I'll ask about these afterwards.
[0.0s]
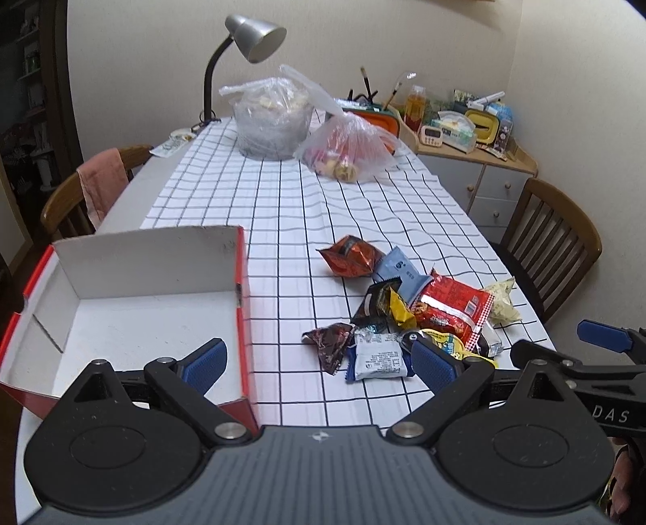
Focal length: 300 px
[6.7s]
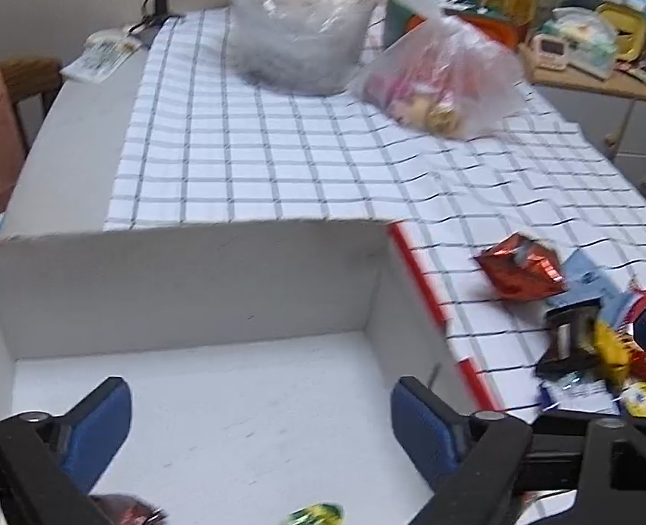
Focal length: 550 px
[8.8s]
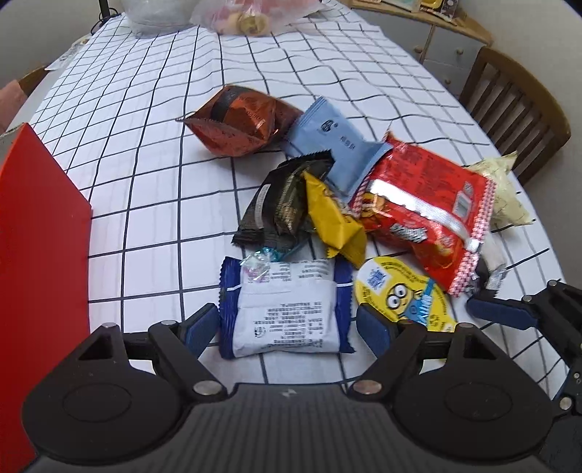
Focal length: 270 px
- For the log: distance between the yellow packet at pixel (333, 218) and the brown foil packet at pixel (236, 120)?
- 97 millimetres.
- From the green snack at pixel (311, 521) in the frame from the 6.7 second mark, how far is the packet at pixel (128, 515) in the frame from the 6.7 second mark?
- 103 millimetres.
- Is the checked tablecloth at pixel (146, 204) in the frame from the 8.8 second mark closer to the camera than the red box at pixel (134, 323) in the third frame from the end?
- Yep.
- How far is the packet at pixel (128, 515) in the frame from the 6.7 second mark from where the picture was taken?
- 268 millimetres.
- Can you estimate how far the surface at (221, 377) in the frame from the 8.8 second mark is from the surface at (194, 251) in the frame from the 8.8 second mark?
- 88 millimetres.
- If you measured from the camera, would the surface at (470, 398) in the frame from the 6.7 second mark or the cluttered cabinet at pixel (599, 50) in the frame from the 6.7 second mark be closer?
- The surface at (470, 398) in the frame from the 6.7 second mark.
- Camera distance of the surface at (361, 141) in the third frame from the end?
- 617 millimetres.
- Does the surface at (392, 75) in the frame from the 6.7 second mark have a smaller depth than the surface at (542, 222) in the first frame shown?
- Yep.
